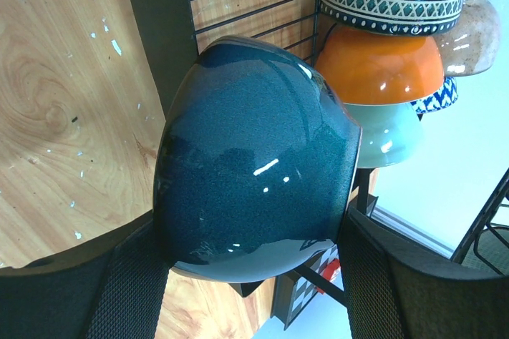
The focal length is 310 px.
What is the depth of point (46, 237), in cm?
18.9
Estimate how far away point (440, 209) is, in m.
0.710
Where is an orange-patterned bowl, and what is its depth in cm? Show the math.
Position in the image: (381, 70)
Opposite edges: (317, 61), (443, 76)
Span in the image = sqrt((443 - 317)^2 + (76 - 61)^2) = 127 px
True span ≈ 10.7 cm
Depth = focal length * true span / span in the image = 310 * 10.7 / 127 = 26.1 cm
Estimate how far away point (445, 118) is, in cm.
58.5
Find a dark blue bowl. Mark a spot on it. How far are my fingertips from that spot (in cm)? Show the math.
Where the fingertips would meet: at (256, 206), depth ≈ 14.9 cm
Dark blue bowl: at (257, 156), depth ≈ 10.3 cm
Forward = object depth - fingertip depth = 10.3 - 14.9 = -4.6 cm
Right of the fingertips ≈ 0.2 cm
Down from the fingertips ≈ -2.2 cm
Distance = sqrt(forward^2 + right^2 + down^2) = sqrt((-4.6)^2 + 0.2^2 + (-2.2)^2) = 5.1 cm
